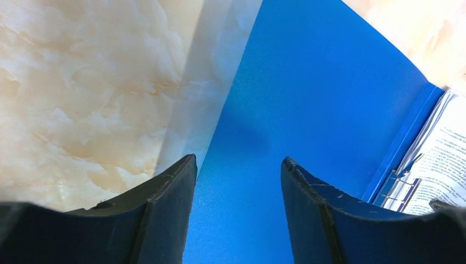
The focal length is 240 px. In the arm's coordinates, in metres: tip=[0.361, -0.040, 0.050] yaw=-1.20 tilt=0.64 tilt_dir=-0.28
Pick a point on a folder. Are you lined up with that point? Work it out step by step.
Folder: pixel (332, 99)
Spot straight below the gripper: (218, 142)
Error right in the image ≈ 0.106 m
Error up in the image ≈ 0.023 m
Image right, in the arm's axes = (cos(yaw), sin(yaw)) = (cos(-1.20), sin(-1.20)) = (0.362, -0.932)
Image up, in the arm's axes = (-sin(yaw), cos(yaw)) = (0.932, 0.362)
Move = error right × image right + error up × image up = 0.106 × (0.362, -0.932) + 0.023 × (0.932, 0.362) = (0.060, -0.090) m
Target = tip + move = (0.361, -0.040) + (0.060, -0.090) = (0.421, -0.130) m
Distance to move = √(0.060² + (-0.090)²) = 0.108 m
Lined up (within 0.02 m)? 0.108 ≥ 0.02, so no
